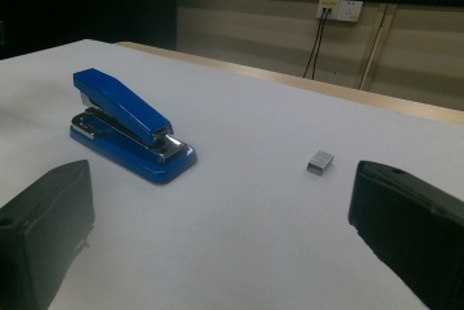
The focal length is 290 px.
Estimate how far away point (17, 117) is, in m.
0.32
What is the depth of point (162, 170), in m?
0.22
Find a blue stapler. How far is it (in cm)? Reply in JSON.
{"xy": [120, 127], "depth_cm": 25.1}
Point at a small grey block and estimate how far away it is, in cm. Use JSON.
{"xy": [320, 162], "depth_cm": 23.1}
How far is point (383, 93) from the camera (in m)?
1.30
